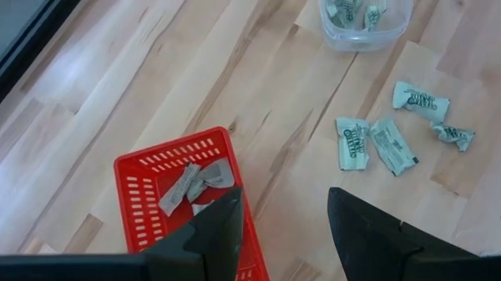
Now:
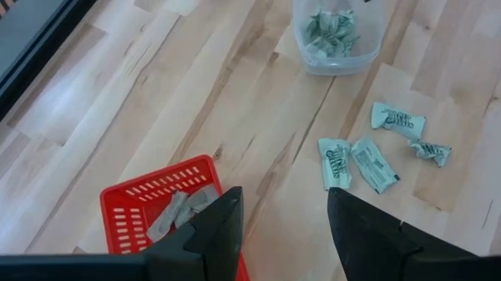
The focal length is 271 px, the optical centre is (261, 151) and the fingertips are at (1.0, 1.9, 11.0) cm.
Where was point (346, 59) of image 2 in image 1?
[370, 34]
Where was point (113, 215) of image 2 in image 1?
[127, 183]
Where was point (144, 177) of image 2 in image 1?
[157, 147]
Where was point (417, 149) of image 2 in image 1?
[439, 132]
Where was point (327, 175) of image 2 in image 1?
[344, 154]
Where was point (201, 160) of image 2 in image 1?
[216, 132]
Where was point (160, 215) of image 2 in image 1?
[173, 186]
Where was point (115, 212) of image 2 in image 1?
[128, 180]
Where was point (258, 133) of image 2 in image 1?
[274, 108]
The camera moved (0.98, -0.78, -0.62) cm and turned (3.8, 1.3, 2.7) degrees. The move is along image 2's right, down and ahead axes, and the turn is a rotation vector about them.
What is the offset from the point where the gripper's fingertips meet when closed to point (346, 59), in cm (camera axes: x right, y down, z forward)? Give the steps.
Same point in image 1: (370, 34)
Lens distortion: small
Corrected for the turn = (370, 34) rotated by (-3.8, -1.3, -2.7) degrees = (355, 51)
Disparity in x = 355 − 346 = 9 px, too small to triangulate
Estimated depth ≈ 29.1 cm
Right of the camera = (x − centre x) × depth / focal length = (346 − 261) × 29.1 / 271 = 9.1 cm
Down from the camera = (y − centre y) × depth / focal length = (59 − 151) × 29.1 / 271 = -9.9 cm
From the fingertips = (right, down, depth) − fingertips = (9.1, -9.9, 29.1) − (1.0, 1.9, 11.0) = (8.1, -11.8, 18.1) cm
Between the fingers? no
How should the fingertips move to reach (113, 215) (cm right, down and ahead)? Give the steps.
Same point in image 1: (127, 183)
Lens distortion: small
Corrected for the turn = (127, 183) rotated by (-3.8, -1.3, -2.7) degrees = (120, 208)
Disparity in x = 120 − 113 = 7 px, too small to triangulate
Estimated depth ≈ 25.9 cm
Right of the camera ≈ -14.3 cm
Down from the camera ≈ 6.2 cm
From the fingertips = (right, down, depth) − fingertips = (-14.3, 6.2, 25.9) − (1.0, 1.9, 11.0) = (-15.3, 4.3, 14.9) cm
Between the fingers? no
